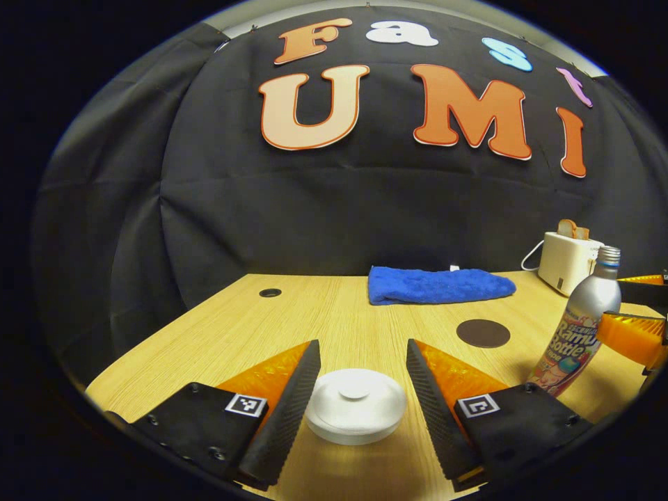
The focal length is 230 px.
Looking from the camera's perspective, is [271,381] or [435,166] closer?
[271,381]

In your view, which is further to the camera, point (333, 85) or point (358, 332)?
point (333, 85)

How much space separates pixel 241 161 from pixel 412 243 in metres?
0.549

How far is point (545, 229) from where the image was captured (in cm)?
44.9

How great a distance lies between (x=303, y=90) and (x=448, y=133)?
421mm

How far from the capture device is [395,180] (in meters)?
0.517

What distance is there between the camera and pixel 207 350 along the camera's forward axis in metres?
0.282

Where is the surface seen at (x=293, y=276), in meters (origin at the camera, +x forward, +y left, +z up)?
(0.651, 0.120, -0.087)

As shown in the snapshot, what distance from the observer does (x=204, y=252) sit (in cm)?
61.8

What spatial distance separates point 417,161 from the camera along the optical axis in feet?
1.591

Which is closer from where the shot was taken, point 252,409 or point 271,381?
point 252,409

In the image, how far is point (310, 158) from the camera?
538mm

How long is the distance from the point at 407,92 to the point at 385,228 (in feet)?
1.427

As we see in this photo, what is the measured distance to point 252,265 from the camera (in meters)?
0.656

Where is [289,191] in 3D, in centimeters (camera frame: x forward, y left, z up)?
(57.6, 12.2, 18.2)

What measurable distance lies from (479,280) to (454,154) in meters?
0.363

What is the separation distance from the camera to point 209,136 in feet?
1.702

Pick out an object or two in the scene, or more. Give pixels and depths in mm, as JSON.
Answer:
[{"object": "table", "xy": [248, 327], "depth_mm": 370}, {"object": "white lid", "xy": [355, 404], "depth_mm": 135}]
